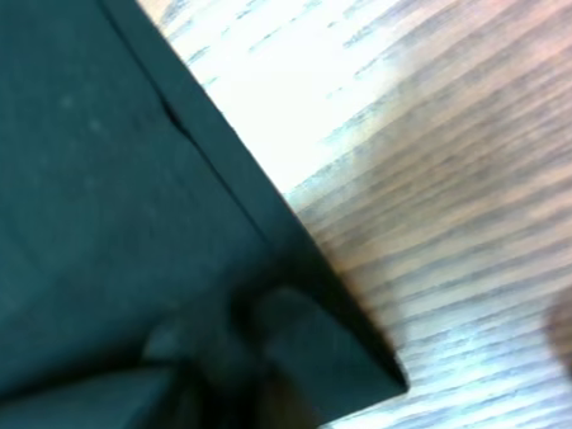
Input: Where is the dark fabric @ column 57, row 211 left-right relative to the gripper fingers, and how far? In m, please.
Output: Maybe 0.078 m to the left.
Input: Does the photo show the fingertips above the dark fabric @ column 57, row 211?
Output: No.
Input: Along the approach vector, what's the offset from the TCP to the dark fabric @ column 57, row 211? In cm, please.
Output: Around 10.1 cm to go.
